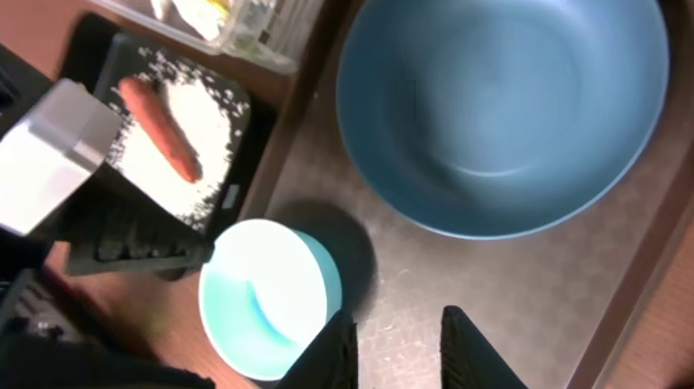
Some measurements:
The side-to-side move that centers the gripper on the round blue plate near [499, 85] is eight centimetres right.
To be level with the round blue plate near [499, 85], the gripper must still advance twenty-three centimetres.
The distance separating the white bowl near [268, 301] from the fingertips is thirty centimetres.
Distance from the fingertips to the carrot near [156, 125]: forty centimetres.
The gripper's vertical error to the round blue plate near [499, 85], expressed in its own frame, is one centimetre up.
